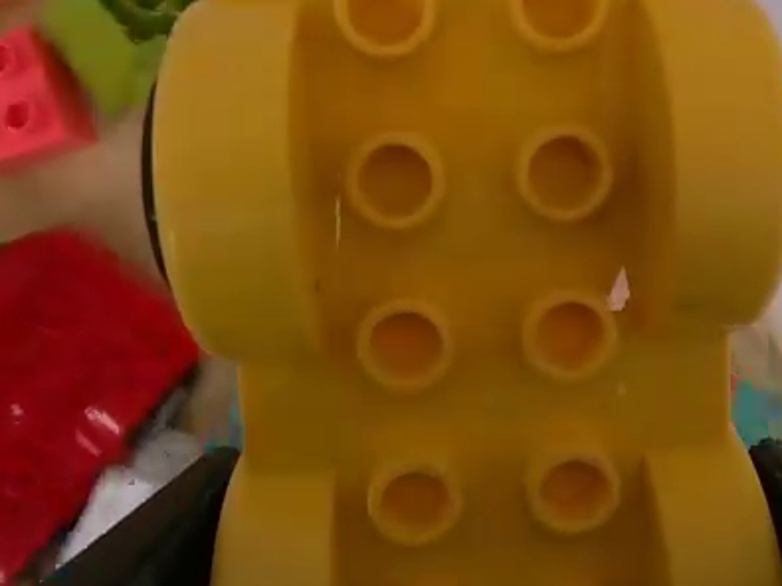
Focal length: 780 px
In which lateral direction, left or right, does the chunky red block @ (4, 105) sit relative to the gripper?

Hmm, left.

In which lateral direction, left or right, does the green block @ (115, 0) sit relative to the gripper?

Hmm, left.

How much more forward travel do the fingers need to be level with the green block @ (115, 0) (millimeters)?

I'd say 136 millimeters.

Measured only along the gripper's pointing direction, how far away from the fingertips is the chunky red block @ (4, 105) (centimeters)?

Close to 12.5 centimeters.

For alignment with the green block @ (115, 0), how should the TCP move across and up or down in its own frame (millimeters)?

Go 102 millimeters left and 32 millimeters up.

